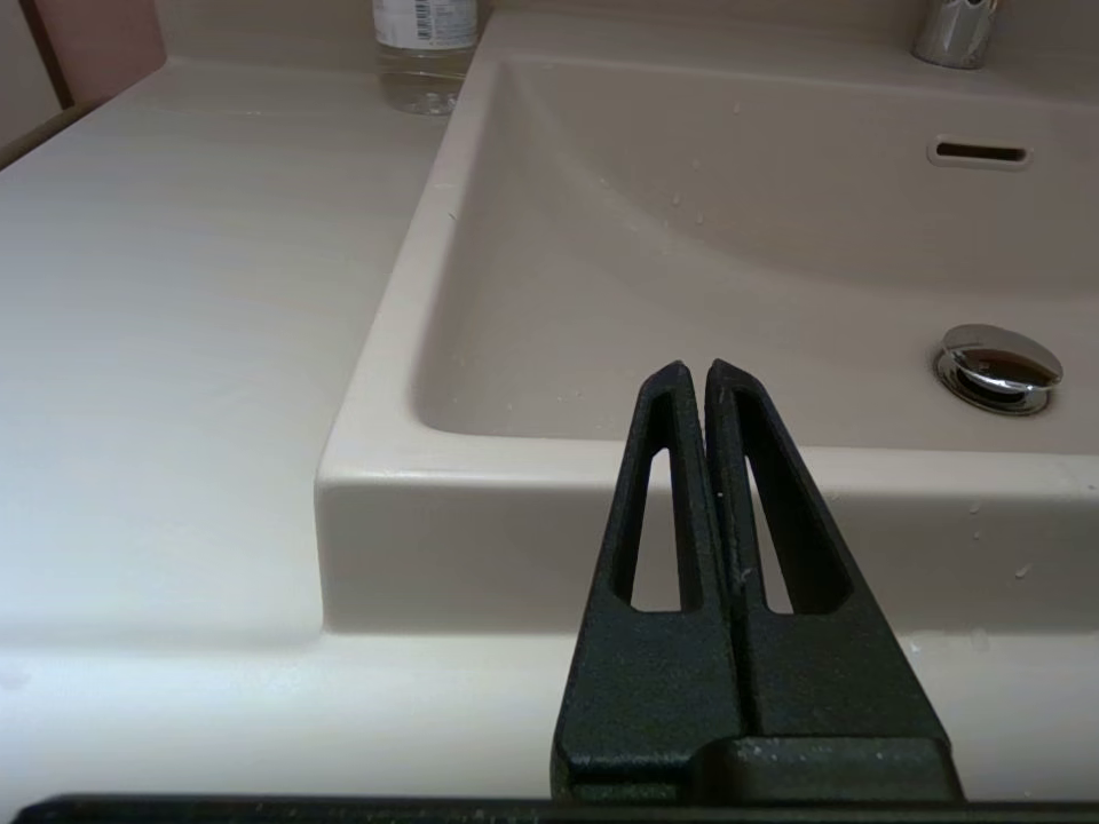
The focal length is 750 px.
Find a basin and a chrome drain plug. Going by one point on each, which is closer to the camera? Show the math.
Basin: at (771, 201), depth: about 47.8 cm
Chrome drain plug: at (999, 370), depth: about 42.8 cm
Compare the depths: 42.8 < 47.8
Closer: chrome drain plug
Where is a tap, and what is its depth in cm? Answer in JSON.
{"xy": [954, 36], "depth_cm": 49.6}
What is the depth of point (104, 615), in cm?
20.4
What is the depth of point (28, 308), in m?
0.304
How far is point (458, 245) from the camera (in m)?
0.260
